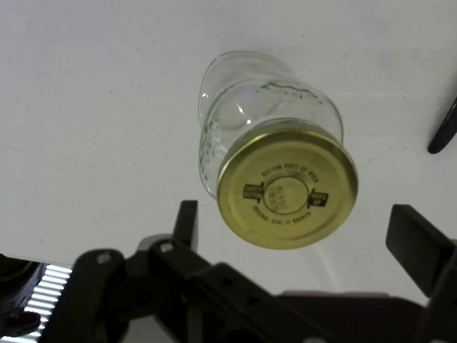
Operator: How broad is the gold lid (cm)? Digits only.
Robot: 6.2
Operator: Range to the gold lid (cm)? Digits only.
Robot: 15.2
